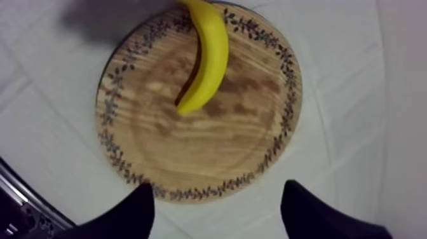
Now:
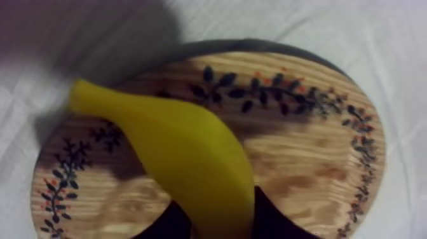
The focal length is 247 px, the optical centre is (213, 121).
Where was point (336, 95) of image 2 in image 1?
[273, 37]
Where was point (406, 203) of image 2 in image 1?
[328, 155]
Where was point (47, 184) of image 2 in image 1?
[136, 41]
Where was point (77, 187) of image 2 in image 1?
[150, 47]
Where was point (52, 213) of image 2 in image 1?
[125, 62]
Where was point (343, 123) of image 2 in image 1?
[276, 53]
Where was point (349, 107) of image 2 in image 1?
[279, 45]
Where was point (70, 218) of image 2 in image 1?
[133, 69]
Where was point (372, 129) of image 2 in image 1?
[292, 63]
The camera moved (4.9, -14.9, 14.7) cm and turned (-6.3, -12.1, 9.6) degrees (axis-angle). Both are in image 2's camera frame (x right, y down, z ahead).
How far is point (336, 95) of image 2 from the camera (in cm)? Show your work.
In image 1: (273, 37)
Lens distortion: too large to triangulate
Depth by eye ~ 13.1 cm
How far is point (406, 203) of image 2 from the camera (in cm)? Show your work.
In image 1: (328, 155)
Lens distortion: too large to triangulate
Depth by eye ~ 26.9 cm
